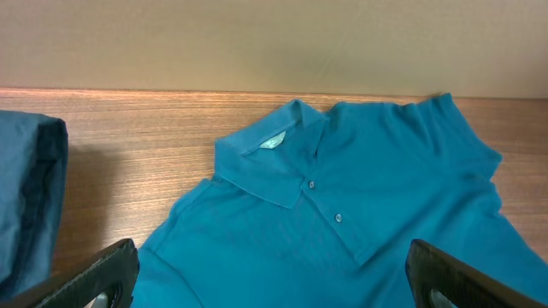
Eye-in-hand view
If you had to move the sleeve seen at x=163, y=290 by hand to line it up with the gripper, which sideways direction in the image would you move it? Answer: right
If the shirt seen at x=288, y=234 stays perfectly still, does the gripper have to move to the right to line up with it? Answer: yes
Which way across the photo must the collar seen at x=272, y=183 be dragged so that it reaches the sleeve seen at x=163, y=290? Answer right or left. Answer: left
With respect to the collar seen at x=272, y=183, does the shirt seen at x=288, y=234 appear down or up in the frame? Answer: down
